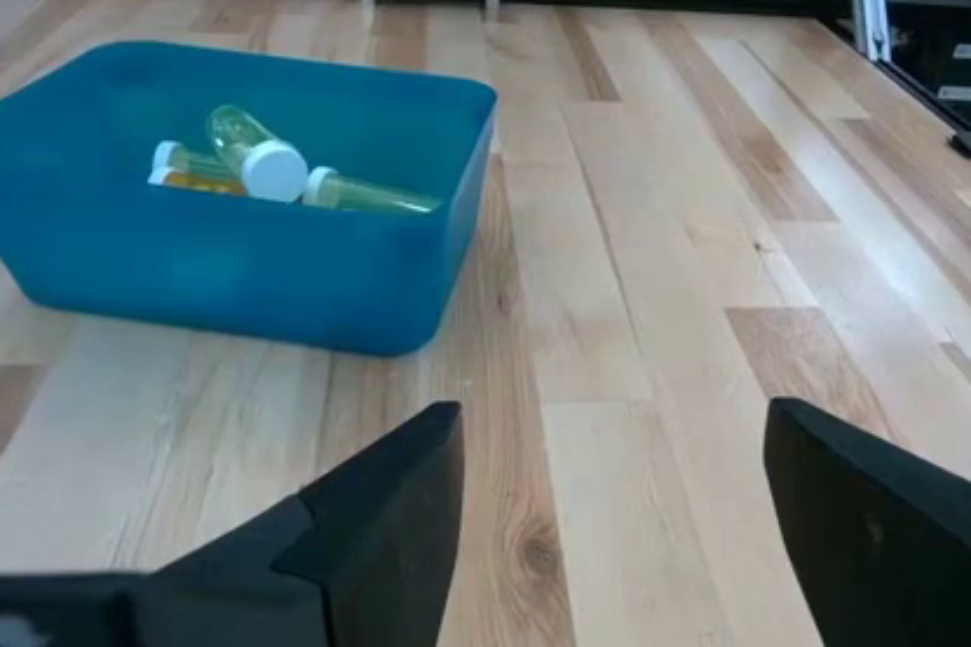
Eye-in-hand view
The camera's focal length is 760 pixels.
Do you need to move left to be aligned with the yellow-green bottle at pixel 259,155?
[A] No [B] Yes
[B] Yes
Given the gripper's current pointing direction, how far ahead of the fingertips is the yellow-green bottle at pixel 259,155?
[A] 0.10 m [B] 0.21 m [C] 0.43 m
[B] 0.21 m
